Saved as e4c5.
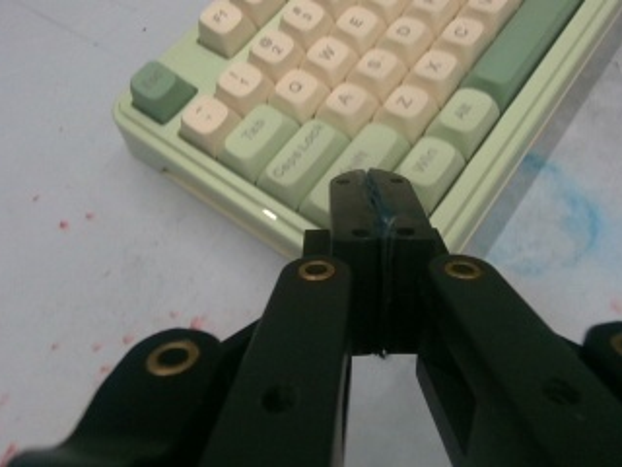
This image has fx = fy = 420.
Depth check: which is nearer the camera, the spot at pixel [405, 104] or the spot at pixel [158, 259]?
spot at pixel [405, 104]
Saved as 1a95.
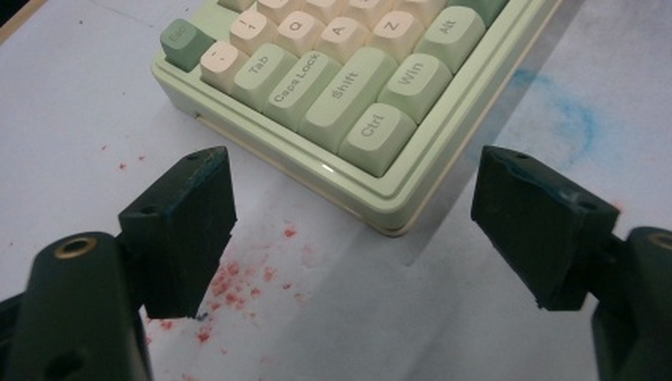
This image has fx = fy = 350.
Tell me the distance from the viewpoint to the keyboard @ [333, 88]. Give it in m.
0.123
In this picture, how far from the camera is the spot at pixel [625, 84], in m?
0.123
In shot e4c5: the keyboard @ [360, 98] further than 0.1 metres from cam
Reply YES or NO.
YES
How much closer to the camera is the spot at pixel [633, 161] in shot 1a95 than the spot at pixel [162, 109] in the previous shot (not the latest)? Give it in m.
0.050
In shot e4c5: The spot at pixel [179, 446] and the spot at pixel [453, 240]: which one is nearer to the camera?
spot at pixel [179, 446]
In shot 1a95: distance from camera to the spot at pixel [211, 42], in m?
0.156
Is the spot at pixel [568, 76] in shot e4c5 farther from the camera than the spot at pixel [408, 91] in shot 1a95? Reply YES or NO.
YES
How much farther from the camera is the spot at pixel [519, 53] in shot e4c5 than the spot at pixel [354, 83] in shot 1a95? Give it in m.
0.022
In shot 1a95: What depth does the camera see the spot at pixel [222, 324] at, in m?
0.129
